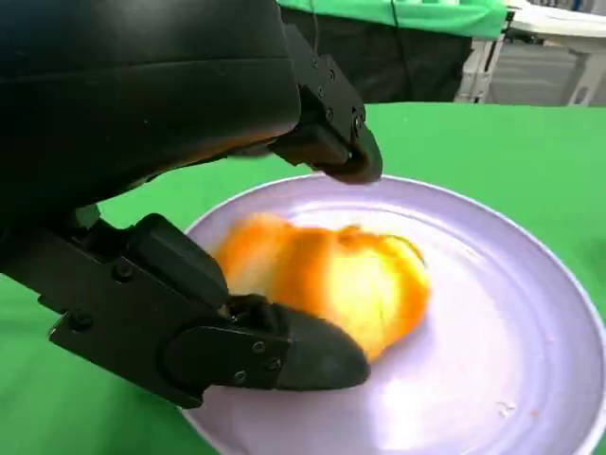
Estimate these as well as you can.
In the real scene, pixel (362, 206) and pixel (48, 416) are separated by 20.0cm, point to point.
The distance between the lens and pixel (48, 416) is 14.4cm.
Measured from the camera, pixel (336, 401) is 15.0cm away.
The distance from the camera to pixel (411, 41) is 85.0cm.
